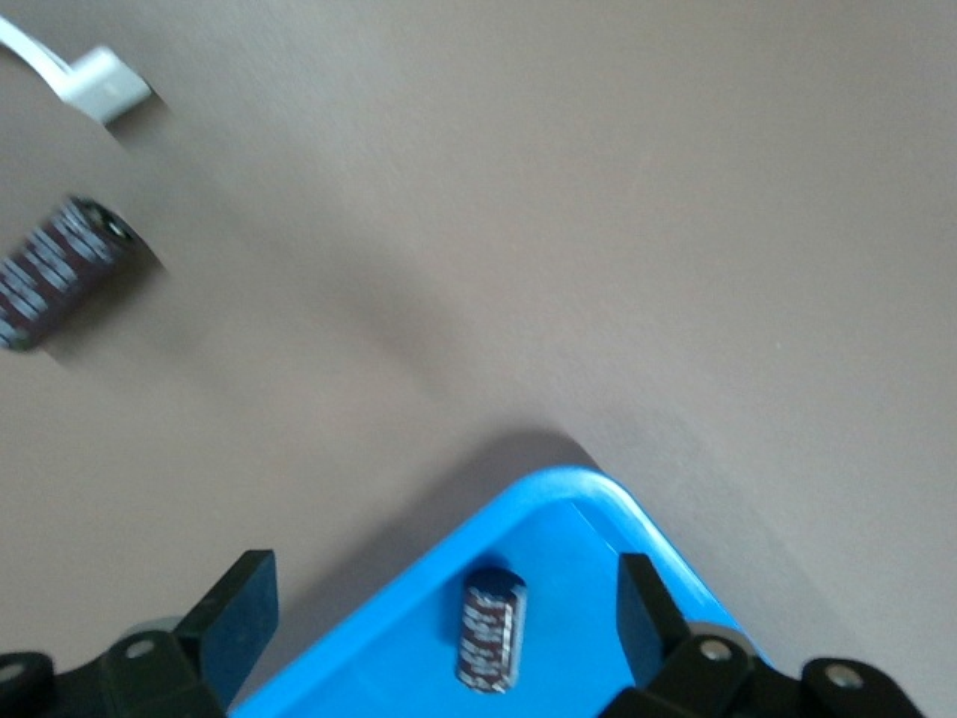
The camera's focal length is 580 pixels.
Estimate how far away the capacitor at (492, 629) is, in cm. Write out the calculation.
True size ~ 2.8 cm
Edges: (459, 626), (521, 632)
Size in the image = sqrt((521 - 459)**2 + (632 - 626)**2) = 62 px
Distance = focal length * true size / size in the image = 580 * 2.8 / 62 = 26.2 cm
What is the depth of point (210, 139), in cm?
23.7
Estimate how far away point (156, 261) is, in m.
0.243
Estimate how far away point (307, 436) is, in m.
0.261
